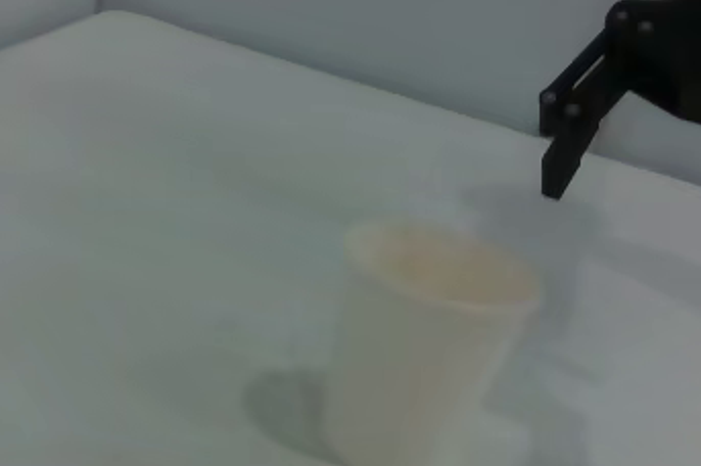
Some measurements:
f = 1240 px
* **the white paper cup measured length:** 0.093 m.
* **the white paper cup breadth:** 0.056 m.
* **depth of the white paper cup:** 0.411 m.
